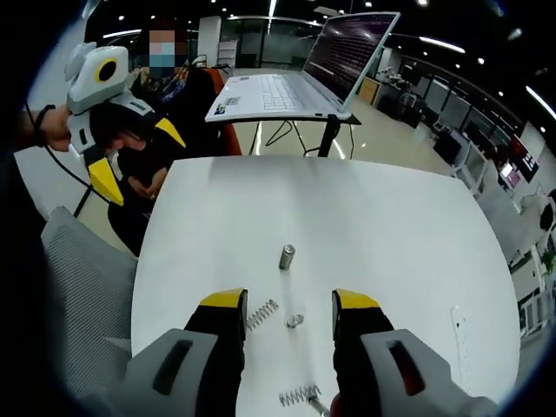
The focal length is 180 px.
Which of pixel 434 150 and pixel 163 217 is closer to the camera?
pixel 163 217

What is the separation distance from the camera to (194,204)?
31.1 cm

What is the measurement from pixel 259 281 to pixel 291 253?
0.226 feet

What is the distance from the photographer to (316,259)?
0.907ft

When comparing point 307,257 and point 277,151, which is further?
point 277,151

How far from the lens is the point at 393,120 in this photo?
3.463 meters

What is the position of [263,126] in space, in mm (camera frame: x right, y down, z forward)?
(-284, -1131, 2225)

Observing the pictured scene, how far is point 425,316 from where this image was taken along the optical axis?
217 mm

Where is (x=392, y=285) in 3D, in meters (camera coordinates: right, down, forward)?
(0.181, 0.124, 0.256)

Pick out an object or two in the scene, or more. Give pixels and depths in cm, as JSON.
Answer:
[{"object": "bare pin", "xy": [295, 321], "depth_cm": 16.5}]

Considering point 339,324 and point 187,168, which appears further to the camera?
point 187,168

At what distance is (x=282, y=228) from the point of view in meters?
0.304

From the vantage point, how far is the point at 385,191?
40.8 centimetres

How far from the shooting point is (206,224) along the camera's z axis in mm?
289

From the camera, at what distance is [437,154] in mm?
2884

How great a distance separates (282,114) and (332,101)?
114 millimetres

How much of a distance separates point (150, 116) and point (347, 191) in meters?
0.378

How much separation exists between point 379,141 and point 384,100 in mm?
2091
